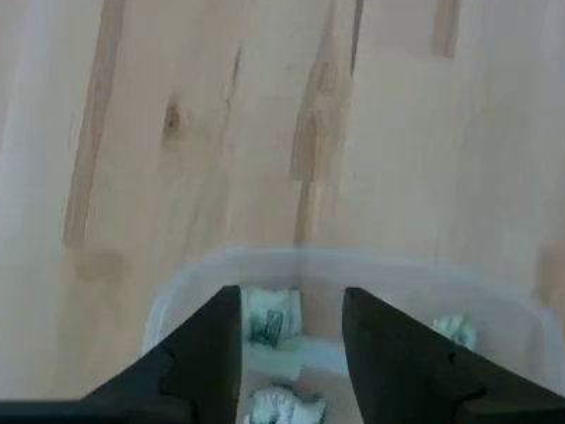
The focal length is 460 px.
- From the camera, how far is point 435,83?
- Maybe 23.8 centimetres.
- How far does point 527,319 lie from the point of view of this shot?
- Somewhere near 21.6 centimetres.
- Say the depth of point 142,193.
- It's roughly 24.3 centimetres from the lens.
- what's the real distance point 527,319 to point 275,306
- It comes to 11.7 centimetres.
